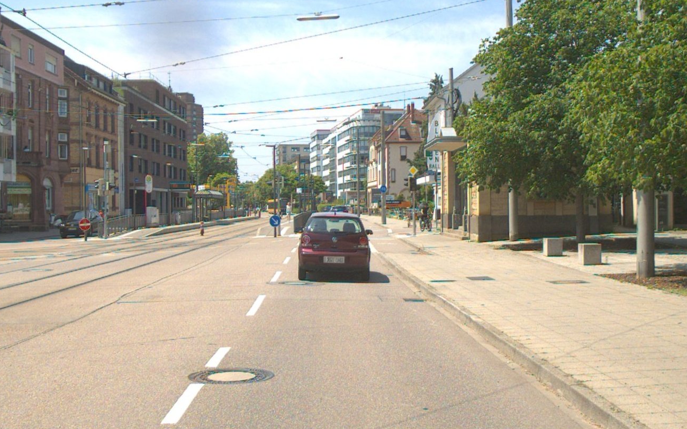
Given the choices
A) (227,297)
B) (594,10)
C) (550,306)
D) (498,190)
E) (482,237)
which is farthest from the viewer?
(482,237)

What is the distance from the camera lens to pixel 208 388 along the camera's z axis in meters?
7.43

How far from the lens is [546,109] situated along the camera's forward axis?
2675cm

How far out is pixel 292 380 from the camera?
7.75 metres

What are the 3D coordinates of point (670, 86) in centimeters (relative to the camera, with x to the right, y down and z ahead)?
(614, -229, 1609)

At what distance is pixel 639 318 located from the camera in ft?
36.2

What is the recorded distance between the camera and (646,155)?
1598 centimetres

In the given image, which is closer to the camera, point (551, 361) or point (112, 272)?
point (551, 361)

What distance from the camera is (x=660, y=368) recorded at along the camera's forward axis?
7615 millimetres

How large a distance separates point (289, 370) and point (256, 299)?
6468 millimetres

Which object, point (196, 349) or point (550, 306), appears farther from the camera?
point (550, 306)

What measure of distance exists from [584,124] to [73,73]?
68.3 meters

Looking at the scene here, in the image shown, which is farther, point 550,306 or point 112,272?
point 112,272

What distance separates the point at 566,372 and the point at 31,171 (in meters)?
59.4

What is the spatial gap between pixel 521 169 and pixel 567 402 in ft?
73.4

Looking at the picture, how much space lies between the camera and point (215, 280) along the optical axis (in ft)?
62.2

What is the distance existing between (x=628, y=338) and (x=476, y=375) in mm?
2183

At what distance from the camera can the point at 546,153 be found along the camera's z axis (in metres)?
26.8

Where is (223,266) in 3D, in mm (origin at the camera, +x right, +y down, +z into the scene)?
(-3318, 1382, 23601)

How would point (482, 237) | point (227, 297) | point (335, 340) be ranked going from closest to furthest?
point (335, 340), point (227, 297), point (482, 237)

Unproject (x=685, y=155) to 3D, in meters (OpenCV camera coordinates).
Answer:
(6.23, -1.03, 15.63)

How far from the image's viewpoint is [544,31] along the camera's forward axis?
2897cm

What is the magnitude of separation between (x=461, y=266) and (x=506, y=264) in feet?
4.26
